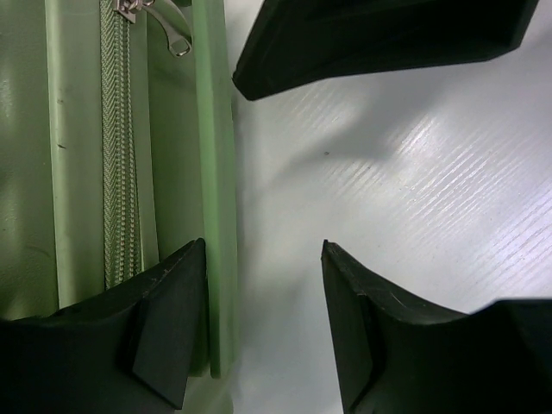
Euclidean distance the surface at [256, 346] to the zipper at [122, 147]	17 centimeters.
Euclidean distance the surface at [460, 109] to the surface at [279, 52]	16 centimeters.
Euclidean distance the surface at [187, 37] to the surface at [203, 23]	1 centimeter.
Euclidean distance the surface at [399, 121] to the surface at [205, 85]	13 centimeters.
more distant: the zipper at [122, 147] or the surface at [399, 121]	The surface at [399, 121].
